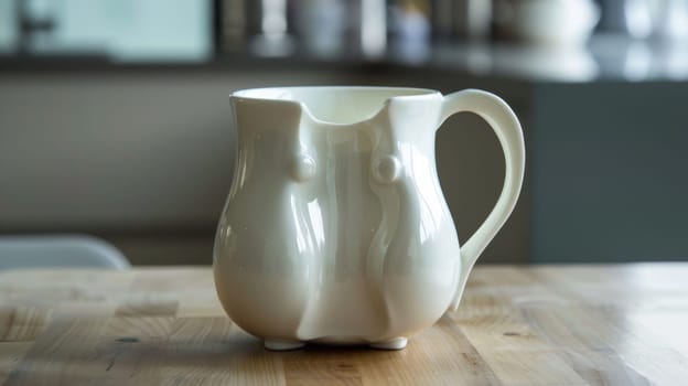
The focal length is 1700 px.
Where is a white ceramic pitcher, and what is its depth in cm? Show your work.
Location: (348, 213)
Edge pixels: (229, 314), (492, 94)
Size in pixels = sqrt((492 - 229)**2 + (314 - 94)**2) = 343 px
Actual size ~ 14.5 cm
Depth = focal length * actual size / size in pixels = 1700 * 14.5 / 343 = 71.9 cm
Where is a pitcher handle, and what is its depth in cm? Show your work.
Location: (511, 178)
Edge pixels: (455, 308), (493, 94)
Size in pixels = sqrt((493 - 455)**2 + (308 - 94)**2) = 217 px
Actual size ~ 9.4 cm
Depth = focal length * actual size / size in pixels = 1700 * 9.4 / 217 = 73.6 cm
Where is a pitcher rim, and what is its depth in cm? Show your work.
Location: (335, 87)
Edge pixels: (229, 98), (441, 94)
Size in pixels = sqrt((441 - 229)**2 + (98 - 94)**2) = 212 px
Actual size ~ 9.5 cm
Depth = focal length * actual size / size in pixels = 1700 * 9.5 / 212 = 76.2 cm
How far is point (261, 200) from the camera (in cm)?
71.7
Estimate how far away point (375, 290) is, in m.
0.72
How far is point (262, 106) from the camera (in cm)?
72.1
